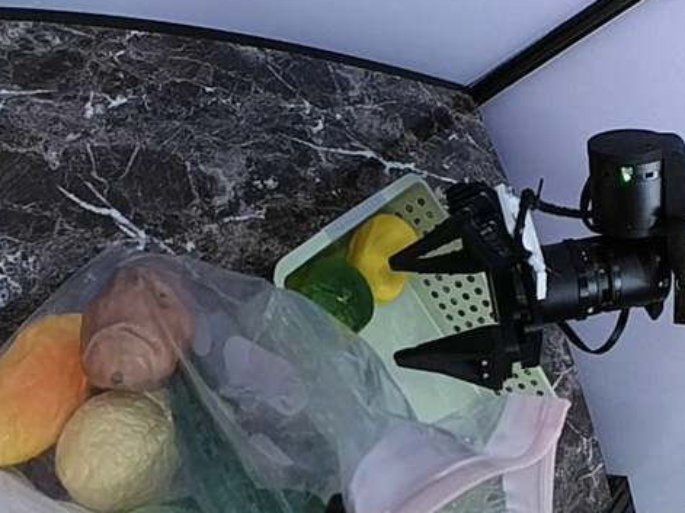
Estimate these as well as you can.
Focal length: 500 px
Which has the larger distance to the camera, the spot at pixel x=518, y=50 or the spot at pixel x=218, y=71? the spot at pixel x=518, y=50
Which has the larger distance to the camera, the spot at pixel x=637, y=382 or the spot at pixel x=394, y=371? the spot at pixel x=637, y=382
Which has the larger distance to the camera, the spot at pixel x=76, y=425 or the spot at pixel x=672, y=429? the spot at pixel x=672, y=429
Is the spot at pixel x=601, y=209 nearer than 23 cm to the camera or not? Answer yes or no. no
